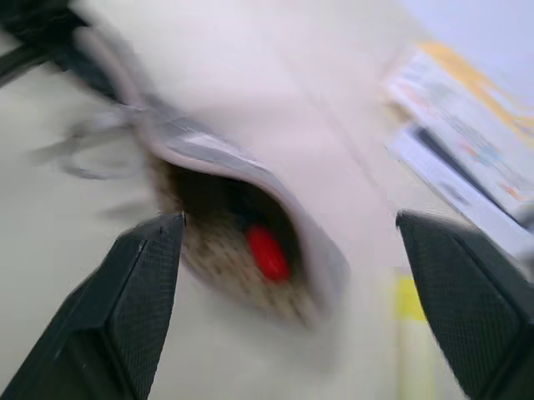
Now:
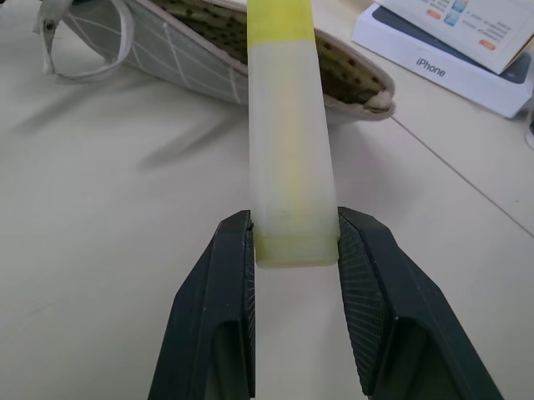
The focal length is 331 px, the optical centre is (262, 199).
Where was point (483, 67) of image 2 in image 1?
[505, 212]
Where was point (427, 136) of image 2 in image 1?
hidden
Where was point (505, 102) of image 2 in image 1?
[518, 247]
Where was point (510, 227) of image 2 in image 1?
hidden
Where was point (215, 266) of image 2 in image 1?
on the gripper
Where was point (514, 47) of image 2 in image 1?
out of view
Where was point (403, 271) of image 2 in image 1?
on the gripper
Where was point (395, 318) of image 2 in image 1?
on the gripper
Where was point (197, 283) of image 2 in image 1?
on the gripper
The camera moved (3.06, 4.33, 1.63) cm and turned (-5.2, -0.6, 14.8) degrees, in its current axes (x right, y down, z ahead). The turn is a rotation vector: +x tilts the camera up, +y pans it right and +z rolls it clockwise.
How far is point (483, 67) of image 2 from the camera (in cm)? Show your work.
In image 1: (505, 212)
Lens distortion: small
Without the rotation = (505, 212) rotated by (5.2, 0.6, -14.8) degrees = (504, 118)
Parallax in y = 118 - 67 = 51 px
Pixels from centre = 118 - 199 = -81 px
Depth = (focal length * move down - pixels from centre * move ahead) / parallax = (331 * 4.33 - (-81) * 1.63) / 51 = (1433.23 - (-132.03)) / 51 = 1565.26 / 51 = 30.7 cm
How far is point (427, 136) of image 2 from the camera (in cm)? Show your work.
In image 1: hidden, so can't triangulate
Depth ~ 28.2 cm
